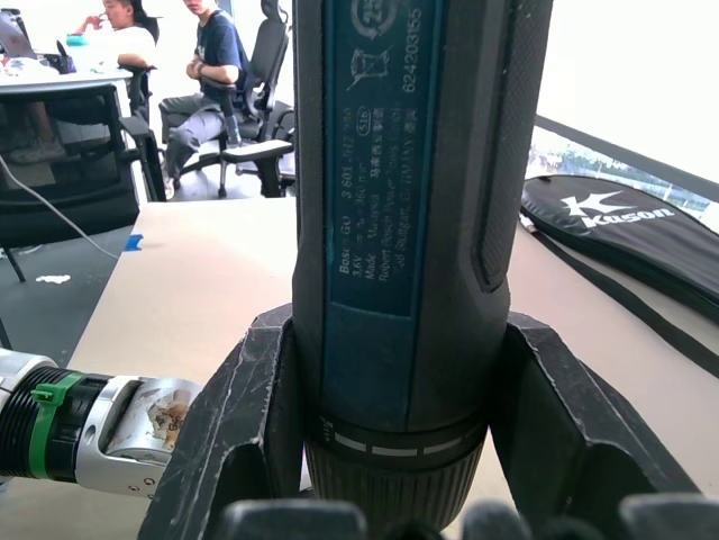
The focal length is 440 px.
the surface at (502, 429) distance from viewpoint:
0.08 meters.
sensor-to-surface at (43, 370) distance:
0.24 meters.
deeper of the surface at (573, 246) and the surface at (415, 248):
The surface at (573, 246).
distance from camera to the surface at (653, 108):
0.88 meters.
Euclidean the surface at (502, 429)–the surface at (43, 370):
0.26 meters.
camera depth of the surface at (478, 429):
0.08 meters.
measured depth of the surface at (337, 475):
0.08 meters.
